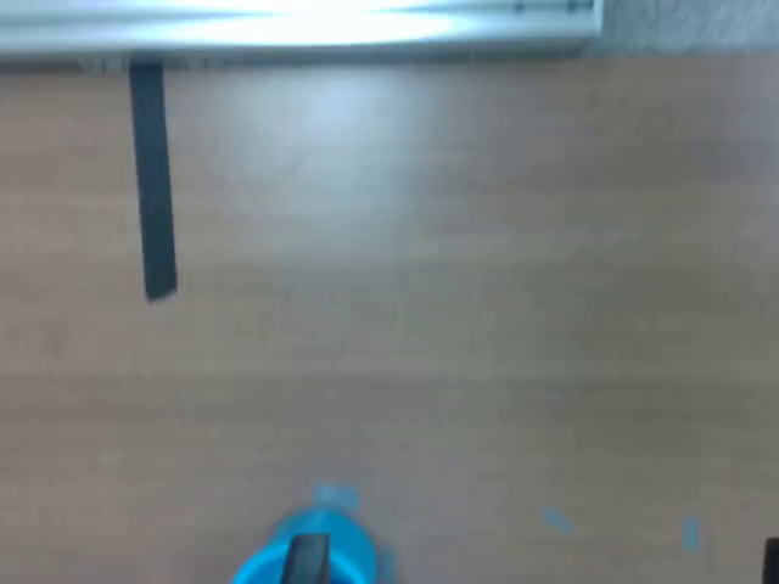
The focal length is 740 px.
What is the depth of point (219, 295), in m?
0.533
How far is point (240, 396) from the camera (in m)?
0.543
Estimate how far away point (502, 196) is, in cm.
50.5
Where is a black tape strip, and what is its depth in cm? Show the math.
Location: (153, 183)
Edge pixels: (145, 63), (162, 297)
Span in pixels = sqrt((162 - 145)**2 + (297 - 63)**2) = 235 px
True span ~ 16.2 cm
Depth = focal length * true span / span in pixels = 740 * 16.2 / 235 = 51.0 cm
